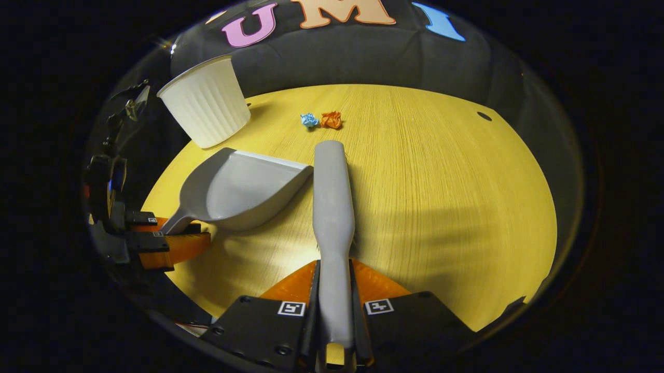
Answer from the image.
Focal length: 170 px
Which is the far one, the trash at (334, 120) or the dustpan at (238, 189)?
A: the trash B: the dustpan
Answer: A
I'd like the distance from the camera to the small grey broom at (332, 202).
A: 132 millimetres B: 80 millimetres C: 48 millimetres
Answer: A
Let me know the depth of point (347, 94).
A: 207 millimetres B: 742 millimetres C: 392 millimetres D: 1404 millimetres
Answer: C
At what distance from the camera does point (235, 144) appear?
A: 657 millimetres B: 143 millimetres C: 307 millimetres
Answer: C
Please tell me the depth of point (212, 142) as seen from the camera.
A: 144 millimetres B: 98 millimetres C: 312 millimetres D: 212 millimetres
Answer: C
